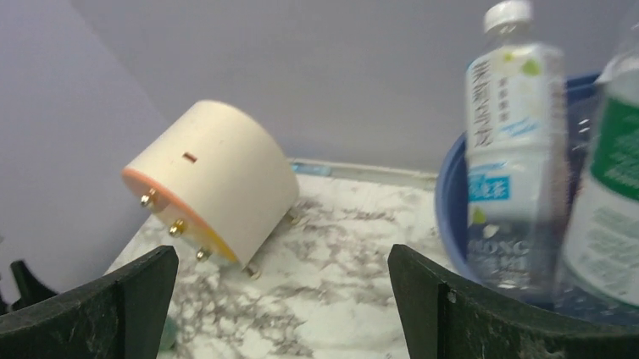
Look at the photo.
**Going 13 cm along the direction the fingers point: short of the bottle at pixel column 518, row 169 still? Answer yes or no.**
no

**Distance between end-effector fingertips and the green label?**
about 14.7 cm

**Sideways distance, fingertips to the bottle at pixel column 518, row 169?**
15.3 cm right

